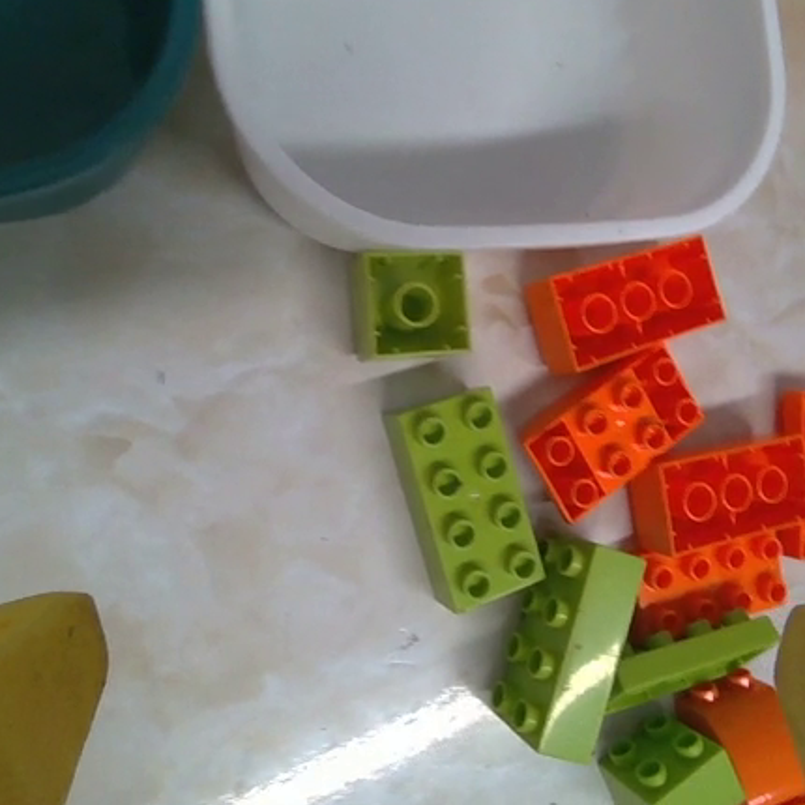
**If arms enter from the left and right edges of the photo and the nearer arm always does the grasp, should the right arm take the lime green lego near [564, 646]?
[A] no
[B] yes**
[B]

**After an up-down flip of the picture, where would the lime green lego near [564, 646] sit relative to the lime green brick near [409, 294]: left or right?
[A] right
[B] left**
[A]

**Measuring horizontal pixel position from the image's left edge, is the lime-green brick near [671, 665] nearer to that edge than the lime green brick near [409, 294]?
[A] no
[B] yes**
[A]

**If the lime-green brick near [671, 665] were slid sideways to the nearer side edge of the photo, which edge would it reach, left or right?
[A] right
[B] left**
[A]

